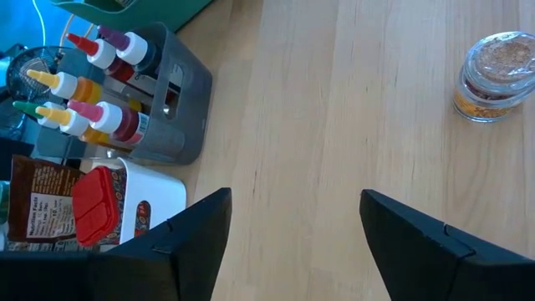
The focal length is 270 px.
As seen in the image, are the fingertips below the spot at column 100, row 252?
No.
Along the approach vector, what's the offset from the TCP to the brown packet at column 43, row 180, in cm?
Approx. 13.5 centimetres.
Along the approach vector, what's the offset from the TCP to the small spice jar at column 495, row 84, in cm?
Approx. 6.6 centimetres.
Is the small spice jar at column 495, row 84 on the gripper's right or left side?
That's right.
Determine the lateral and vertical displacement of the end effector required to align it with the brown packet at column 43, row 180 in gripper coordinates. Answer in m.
It's 0.227 metres left and 0.056 metres down in the gripper's frame.
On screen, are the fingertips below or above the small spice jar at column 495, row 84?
The fingertips appear below the small spice jar at column 495, row 84 in the picture.
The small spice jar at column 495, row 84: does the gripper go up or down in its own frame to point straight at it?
The gripper should go up.
